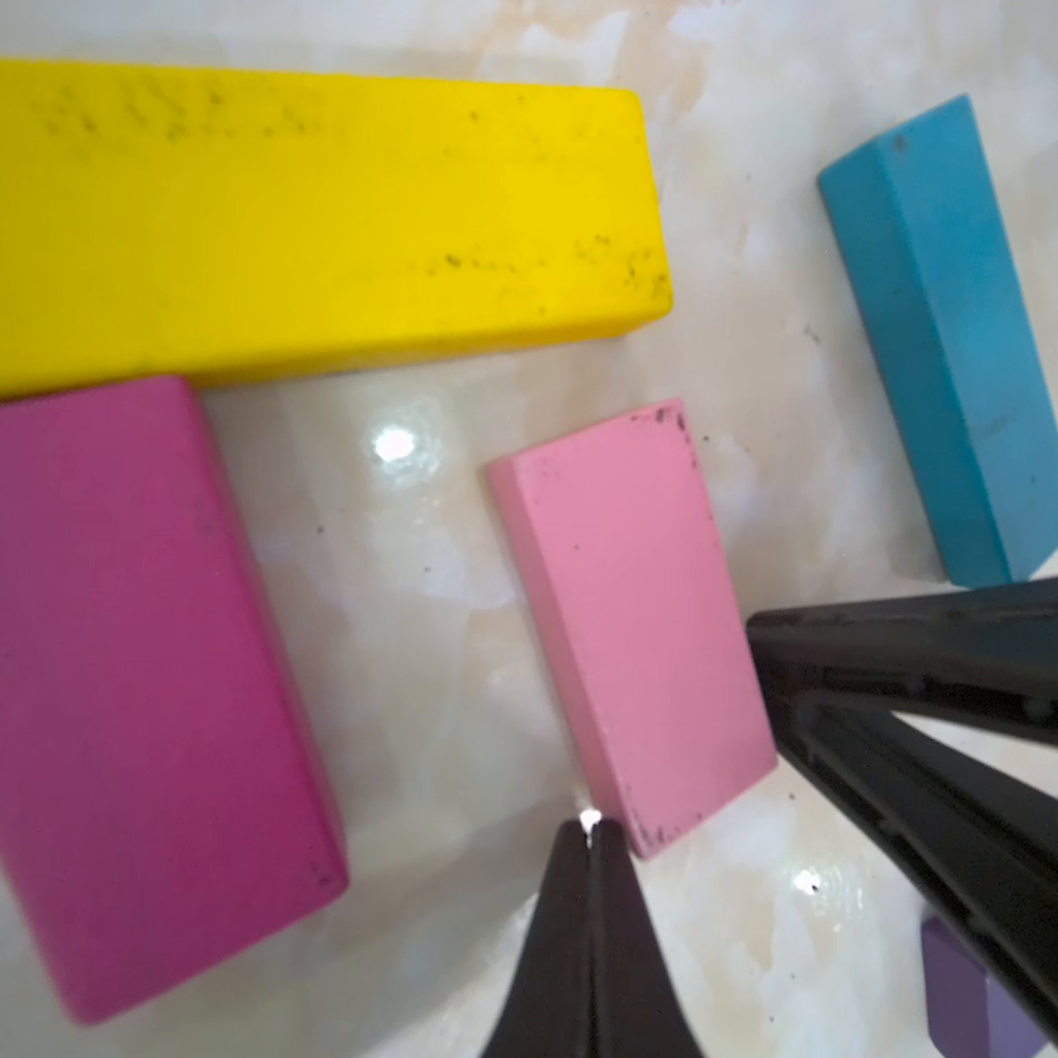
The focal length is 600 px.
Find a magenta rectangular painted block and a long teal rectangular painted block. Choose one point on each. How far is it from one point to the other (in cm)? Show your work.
Magenta rectangular painted block: pixel (46, 519), depth ≈ 5.8 cm
Long teal rectangular painted block: pixel (911, 197), depth ≈ 10.7 cm
Offset across the image ≈ 12.3 cm
Depth offset = 10.7 - 5.8 = 4.9 cm
Straight-line distance = sqrt(offset across the image^2 + depth offset^2) = sqrt(12.3^2 + 4.9^2) = 13.2 cm
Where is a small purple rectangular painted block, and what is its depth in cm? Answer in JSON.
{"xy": [964, 992], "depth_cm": 12.9}
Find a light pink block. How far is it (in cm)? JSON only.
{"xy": [603, 497], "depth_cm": 8.2}
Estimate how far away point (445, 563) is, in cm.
8.9
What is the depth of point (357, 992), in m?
0.086
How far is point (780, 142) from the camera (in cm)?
11.2
